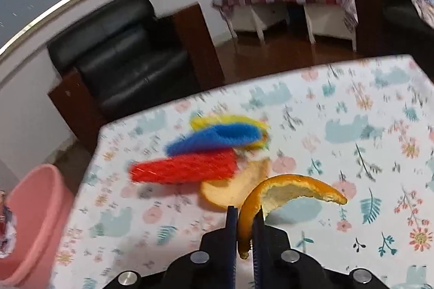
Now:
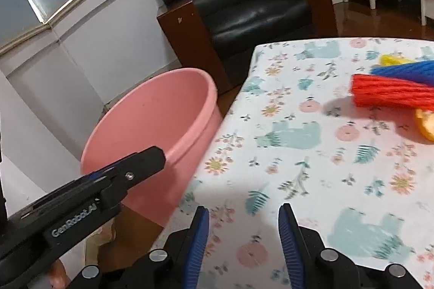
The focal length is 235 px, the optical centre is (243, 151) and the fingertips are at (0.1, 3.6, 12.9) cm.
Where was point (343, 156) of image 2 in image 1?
[146, 240]
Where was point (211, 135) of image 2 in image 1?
[62, 229]
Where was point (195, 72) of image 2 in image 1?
[50, 168]
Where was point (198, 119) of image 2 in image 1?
[46, 219]
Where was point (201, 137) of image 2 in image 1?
[55, 232]
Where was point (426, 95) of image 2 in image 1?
[206, 167]
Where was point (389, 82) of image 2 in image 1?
[162, 166]
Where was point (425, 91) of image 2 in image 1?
[206, 163]
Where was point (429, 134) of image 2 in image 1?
[217, 204]
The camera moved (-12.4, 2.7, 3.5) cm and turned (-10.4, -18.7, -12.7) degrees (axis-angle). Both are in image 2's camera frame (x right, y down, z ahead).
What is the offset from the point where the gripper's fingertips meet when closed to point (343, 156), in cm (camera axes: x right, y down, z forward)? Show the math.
Match in image 1: (146, 240)
Lens distortion: too large to triangulate
Estimated depth ~ 19.6 cm
Right of the camera ~ 8.9 cm
Down from the camera ~ 0.5 cm
Offset = (right, down, depth) - fingertips = (8.9, 0.5, 19.6) - (0.1, 3.6, 12.9) = (8.8, -3.1, 6.7) cm
Between the fingers? no
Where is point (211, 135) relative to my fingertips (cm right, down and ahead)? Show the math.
Match in image 1: (62, 229)
Lens distortion: too large to triangulate
Estimated depth ~ 26.2 cm
Right of the camera = (x - centre x) * depth / focal length = (211 - 243) * 26.2 / 235 = -3.6 cm
Down from the camera = (y - centre y) * depth / focal length = (135 - 151) * 26.2 / 235 = -1.8 cm
Offset = (right, down, depth) - fingertips = (-3.6, -1.8, 26.2) - (0.1, 3.6, 12.9) = (-3.7, -5.4, 13.3) cm
Between the fingers? no
